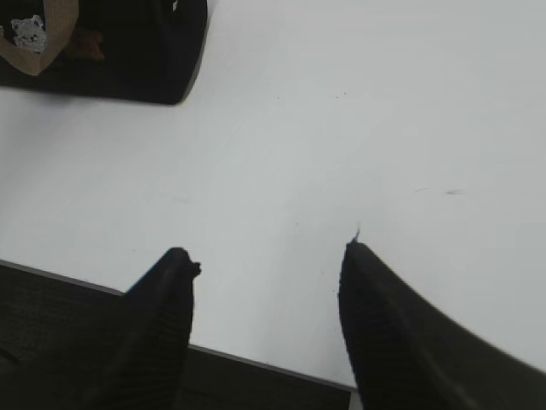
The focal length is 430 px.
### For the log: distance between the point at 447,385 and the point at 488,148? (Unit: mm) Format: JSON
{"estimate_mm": 395}

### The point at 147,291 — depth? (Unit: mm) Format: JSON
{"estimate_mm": 91}

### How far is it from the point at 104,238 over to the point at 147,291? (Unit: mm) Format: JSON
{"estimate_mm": 294}

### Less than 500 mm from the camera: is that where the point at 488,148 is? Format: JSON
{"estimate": true}

